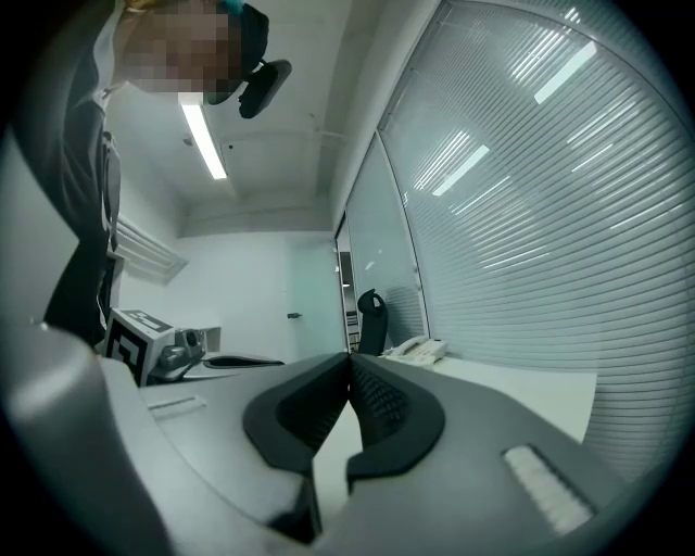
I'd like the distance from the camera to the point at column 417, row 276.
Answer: 0.797 m
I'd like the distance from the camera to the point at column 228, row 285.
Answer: 2.280 m
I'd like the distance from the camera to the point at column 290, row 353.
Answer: 2.280 m
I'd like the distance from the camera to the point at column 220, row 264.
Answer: 2.318 m
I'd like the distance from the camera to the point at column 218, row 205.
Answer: 2.553 m
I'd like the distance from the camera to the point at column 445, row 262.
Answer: 0.642 m
